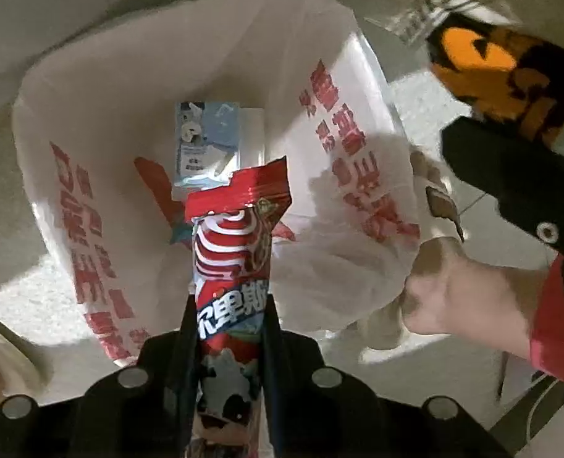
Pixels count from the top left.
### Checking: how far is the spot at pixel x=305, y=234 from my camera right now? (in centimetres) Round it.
about 34 cm

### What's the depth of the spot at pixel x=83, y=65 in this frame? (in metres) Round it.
about 0.19 m

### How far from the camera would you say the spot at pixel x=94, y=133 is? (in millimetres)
about 268 mm

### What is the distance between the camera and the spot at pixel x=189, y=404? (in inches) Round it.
about 3 in

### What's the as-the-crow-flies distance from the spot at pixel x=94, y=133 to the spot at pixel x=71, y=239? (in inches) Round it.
about 4 in

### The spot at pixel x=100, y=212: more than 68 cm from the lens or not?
nope

